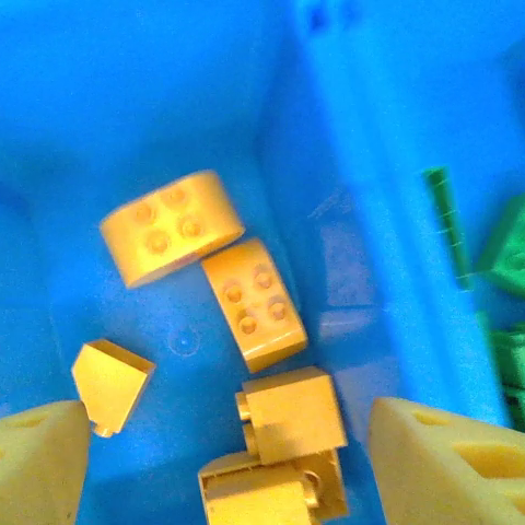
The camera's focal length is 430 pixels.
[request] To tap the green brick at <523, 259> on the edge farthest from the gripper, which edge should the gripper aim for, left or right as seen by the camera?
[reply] Right
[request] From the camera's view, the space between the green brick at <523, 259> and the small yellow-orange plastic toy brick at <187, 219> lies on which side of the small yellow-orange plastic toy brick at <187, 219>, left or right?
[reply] Right
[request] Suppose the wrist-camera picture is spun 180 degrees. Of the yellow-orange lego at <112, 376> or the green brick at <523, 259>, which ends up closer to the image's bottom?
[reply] The green brick
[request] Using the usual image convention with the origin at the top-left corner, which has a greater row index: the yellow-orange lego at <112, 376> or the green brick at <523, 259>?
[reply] The yellow-orange lego
